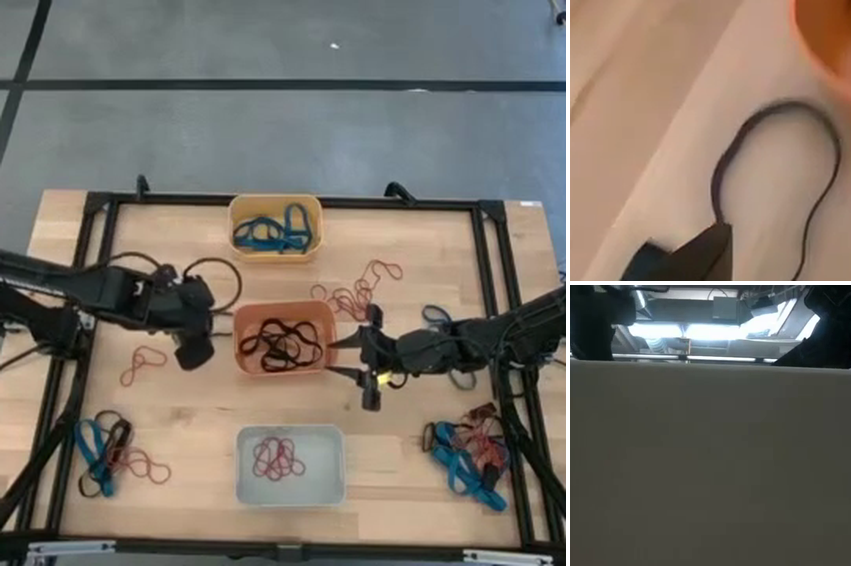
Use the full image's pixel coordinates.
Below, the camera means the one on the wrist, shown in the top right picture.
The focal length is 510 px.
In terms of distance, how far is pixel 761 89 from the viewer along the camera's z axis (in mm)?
254

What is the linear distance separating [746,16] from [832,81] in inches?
4.21

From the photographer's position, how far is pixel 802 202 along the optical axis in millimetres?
239

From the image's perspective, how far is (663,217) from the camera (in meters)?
0.250

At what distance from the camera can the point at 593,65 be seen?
10.74 inches

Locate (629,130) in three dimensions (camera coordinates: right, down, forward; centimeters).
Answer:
(-4.0, -0.5, 26.2)

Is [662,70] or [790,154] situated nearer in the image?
[790,154]

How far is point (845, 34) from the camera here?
242mm

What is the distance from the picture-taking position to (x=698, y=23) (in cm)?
26.7

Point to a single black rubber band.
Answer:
(771, 229)

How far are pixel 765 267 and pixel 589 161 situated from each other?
0.334ft

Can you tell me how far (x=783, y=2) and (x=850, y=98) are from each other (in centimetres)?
11.0

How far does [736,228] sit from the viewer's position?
24.2 cm

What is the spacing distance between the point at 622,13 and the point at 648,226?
0.369ft

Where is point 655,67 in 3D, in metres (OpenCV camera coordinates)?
(-0.027, -0.037, 0.266)

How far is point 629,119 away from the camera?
0.863 ft
